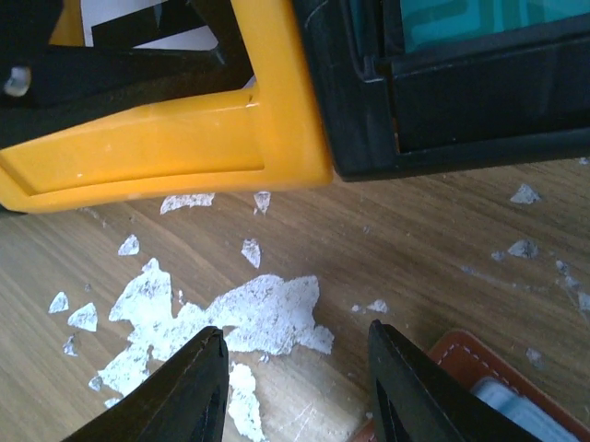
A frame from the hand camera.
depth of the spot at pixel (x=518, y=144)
6.6 cm

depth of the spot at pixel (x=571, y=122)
6.3 cm

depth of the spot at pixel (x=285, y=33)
7.2 cm

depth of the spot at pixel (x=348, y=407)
11.2 cm

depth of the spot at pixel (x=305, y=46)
7.3 cm

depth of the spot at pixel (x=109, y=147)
10.2 cm

